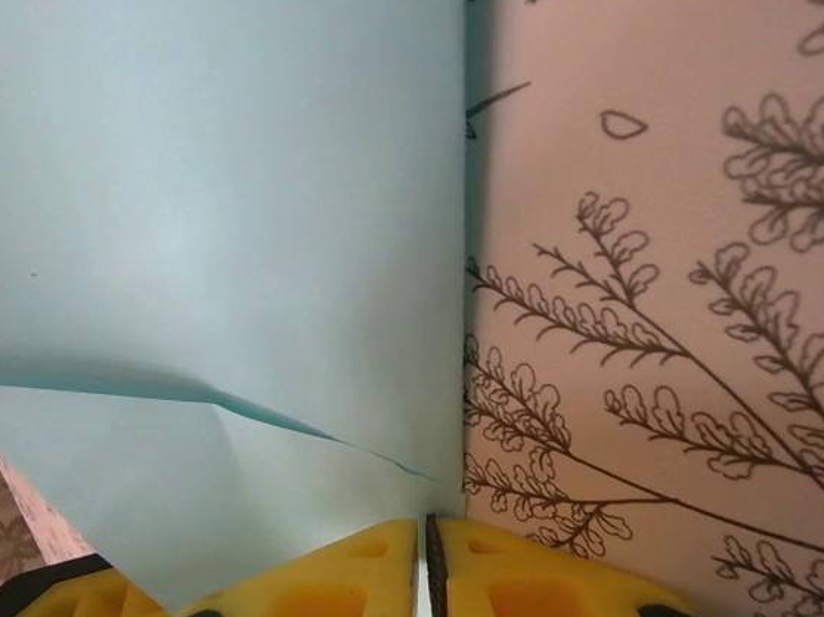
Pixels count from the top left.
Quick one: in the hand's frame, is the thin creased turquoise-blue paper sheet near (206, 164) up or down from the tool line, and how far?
2.3 in up.
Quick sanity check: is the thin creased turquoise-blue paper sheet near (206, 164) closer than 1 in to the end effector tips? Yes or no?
No.
